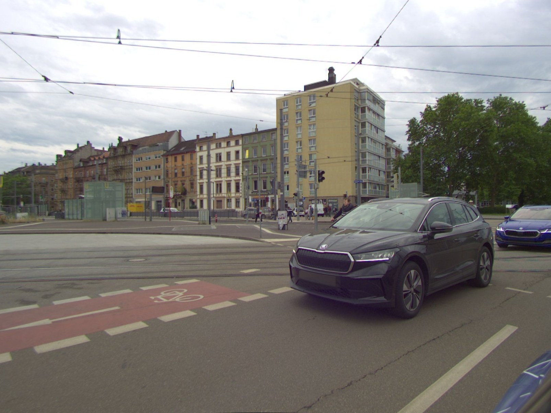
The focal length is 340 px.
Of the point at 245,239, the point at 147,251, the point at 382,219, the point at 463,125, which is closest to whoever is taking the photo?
the point at 382,219

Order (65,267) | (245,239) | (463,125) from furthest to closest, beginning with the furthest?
(463,125) → (245,239) → (65,267)

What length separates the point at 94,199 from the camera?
36267mm

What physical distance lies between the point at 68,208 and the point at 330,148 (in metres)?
43.2

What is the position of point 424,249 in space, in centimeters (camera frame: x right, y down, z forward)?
(196, 55, 463)

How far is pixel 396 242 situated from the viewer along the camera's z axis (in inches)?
174

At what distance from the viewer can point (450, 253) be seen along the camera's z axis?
524cm

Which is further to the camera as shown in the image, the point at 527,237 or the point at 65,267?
the point at 527,237

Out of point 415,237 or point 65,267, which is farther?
point 65,267

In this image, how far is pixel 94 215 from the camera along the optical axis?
36.3 m

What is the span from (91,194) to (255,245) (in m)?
30.7

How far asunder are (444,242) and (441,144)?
6930 cm

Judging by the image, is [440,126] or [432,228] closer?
[432,228]

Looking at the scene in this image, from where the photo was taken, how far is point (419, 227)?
5069mm

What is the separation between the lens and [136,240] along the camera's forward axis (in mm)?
15333

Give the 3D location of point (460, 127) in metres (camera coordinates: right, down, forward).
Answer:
(28.95, -11.87, 54.85)

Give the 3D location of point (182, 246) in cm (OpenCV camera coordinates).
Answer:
(-349, 145, 1266)

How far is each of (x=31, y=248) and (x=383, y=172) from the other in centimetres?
6651

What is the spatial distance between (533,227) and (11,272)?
14680 millimetres

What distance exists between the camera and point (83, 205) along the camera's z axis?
3723 centimetres

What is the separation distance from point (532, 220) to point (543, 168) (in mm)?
63187

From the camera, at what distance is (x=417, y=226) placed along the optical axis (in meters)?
5.07

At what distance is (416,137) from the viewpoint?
62428mm
